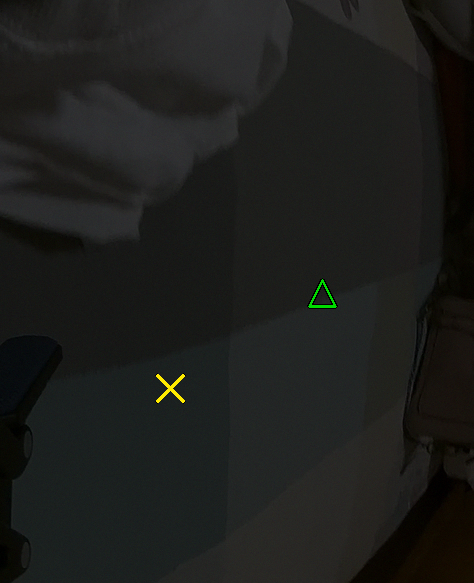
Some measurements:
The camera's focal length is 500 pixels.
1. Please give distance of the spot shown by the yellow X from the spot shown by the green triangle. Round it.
about 18 cm
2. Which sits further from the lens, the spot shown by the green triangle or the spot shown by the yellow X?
the spot shown by the green triangle
